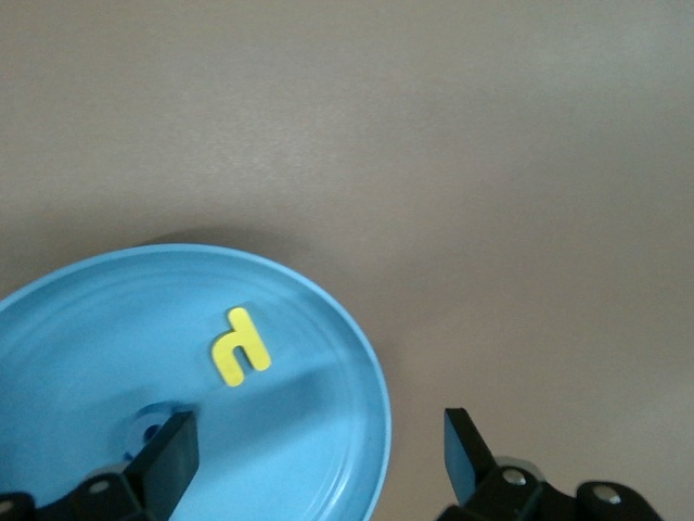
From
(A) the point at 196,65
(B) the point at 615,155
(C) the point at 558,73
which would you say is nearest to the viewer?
(A) the point at 196,65

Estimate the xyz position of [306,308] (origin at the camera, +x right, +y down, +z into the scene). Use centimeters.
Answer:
(-2.1, 2.3, 20.4)

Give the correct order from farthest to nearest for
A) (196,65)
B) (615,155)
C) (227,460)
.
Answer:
1. (615,155)
2. (227,460)
3. (196,65)

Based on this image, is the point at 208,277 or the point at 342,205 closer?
the point at 208,277

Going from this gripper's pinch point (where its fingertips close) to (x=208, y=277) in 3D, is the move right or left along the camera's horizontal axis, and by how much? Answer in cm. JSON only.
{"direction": "left", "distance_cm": 5.3}

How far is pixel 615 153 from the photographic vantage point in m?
0.276

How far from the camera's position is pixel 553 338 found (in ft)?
0.908

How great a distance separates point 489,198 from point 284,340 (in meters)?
0.143

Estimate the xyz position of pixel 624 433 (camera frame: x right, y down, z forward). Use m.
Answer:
(0.206, 0.129, 0.312)

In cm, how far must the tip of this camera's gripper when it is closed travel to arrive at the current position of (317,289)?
5.5

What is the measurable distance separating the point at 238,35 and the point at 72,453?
0.663ft

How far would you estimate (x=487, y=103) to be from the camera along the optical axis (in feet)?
0.785

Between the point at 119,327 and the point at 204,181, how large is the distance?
2.96 inches

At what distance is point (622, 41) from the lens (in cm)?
26.7

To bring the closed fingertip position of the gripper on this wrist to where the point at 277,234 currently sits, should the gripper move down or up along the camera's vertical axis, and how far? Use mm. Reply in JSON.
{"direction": "up", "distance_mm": 73}

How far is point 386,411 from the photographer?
0.686 ft

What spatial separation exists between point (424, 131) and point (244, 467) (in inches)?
7.85

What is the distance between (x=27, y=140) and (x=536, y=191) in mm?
262

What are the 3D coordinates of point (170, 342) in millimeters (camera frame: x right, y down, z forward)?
(-83, 37, 193)

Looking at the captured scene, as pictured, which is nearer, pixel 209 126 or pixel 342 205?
pixel 209 126

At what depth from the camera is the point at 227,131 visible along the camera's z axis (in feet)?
0.639

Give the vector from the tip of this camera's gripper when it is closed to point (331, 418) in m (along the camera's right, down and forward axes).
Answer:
(0.001, 0.023, 0.057)

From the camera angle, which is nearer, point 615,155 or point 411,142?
point 411,142

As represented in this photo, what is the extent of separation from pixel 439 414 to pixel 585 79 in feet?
0.741

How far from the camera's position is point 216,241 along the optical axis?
7.84 inches

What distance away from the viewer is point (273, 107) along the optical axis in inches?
7.89

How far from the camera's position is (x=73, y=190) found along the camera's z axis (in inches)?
6.95
